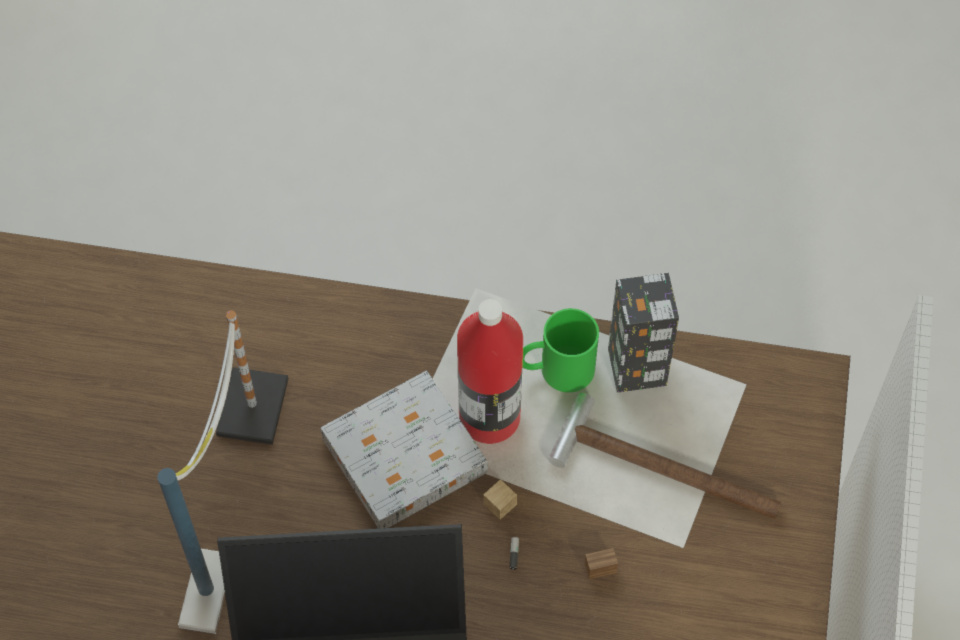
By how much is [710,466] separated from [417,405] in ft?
1.378

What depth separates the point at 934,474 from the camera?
336.2 centimetres

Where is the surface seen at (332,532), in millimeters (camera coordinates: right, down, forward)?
(-188, 271, 2457)

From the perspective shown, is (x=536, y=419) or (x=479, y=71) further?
(x=479, y=71)

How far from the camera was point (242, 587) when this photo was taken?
2.500 meters

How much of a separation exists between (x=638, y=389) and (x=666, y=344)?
13.2 centimetres

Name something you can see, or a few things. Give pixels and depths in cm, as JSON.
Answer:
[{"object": "box", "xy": [404, 450], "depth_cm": 267.2}, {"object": "hammer", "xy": [649, 460], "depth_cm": 268.0}]

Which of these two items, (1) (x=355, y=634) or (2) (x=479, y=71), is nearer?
(1) (x=355, y=634)

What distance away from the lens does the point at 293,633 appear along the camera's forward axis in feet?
8.384

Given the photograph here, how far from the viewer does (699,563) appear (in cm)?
263.3

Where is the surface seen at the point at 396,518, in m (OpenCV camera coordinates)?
(-0.115, 0.273, 2.647)

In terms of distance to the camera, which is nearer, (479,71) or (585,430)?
(585,430)

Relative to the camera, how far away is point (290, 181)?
144.02 inches

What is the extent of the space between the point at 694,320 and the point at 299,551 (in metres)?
1.251

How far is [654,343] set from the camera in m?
2.640

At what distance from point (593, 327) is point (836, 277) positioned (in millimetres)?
992

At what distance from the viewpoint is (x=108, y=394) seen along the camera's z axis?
2.759 metres

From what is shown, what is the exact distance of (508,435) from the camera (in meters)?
2.716
